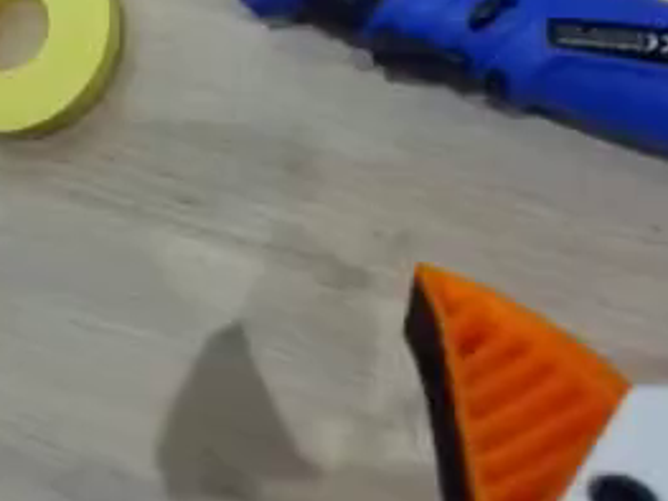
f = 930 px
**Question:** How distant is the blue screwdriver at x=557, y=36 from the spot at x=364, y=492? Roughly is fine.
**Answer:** 17 cm.

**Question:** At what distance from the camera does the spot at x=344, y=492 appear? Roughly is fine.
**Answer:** 35 cm.

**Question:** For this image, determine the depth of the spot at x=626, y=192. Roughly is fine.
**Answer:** 36 cm.

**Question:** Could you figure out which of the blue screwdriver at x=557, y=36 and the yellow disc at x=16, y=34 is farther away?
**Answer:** The yellow disc.

